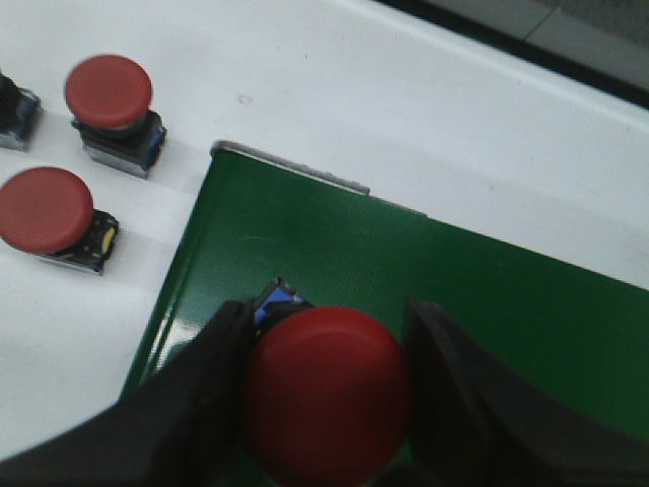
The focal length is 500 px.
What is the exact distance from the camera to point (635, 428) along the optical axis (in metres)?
0.248

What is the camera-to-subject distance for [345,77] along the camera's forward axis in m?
0.348

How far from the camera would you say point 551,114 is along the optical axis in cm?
38.2

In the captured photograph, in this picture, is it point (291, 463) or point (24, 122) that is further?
point (24, 122)

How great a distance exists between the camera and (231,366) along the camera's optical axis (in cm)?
10.0

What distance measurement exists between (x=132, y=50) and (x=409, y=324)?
0.277 metres

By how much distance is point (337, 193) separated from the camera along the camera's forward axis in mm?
246

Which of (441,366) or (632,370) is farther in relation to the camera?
(632,370)

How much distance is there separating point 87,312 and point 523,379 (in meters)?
0.245

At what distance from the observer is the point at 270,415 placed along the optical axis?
0.103 metres

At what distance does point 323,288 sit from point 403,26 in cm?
23.4

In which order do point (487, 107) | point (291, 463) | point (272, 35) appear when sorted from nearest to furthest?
point (291, 463) → point (272, 35) → point (487, 107)

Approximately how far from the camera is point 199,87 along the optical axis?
1.050 feet

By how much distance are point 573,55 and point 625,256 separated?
0.516 ft

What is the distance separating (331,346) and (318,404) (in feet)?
0.038

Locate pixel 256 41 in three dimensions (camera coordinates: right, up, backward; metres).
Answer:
(-0.047, 0.123, -0.340)

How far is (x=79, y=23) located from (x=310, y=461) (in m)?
0.313

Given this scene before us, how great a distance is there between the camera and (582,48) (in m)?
0.376

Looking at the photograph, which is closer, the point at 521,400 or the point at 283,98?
the point at 521,400

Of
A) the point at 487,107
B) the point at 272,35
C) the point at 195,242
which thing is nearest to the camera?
the point at 195,242

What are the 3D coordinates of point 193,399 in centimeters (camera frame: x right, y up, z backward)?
(-2.0, -2.8, -7.8)

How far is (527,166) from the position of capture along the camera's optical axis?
1.189 feet

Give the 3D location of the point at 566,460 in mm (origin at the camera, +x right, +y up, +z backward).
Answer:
(29, -29, -61)
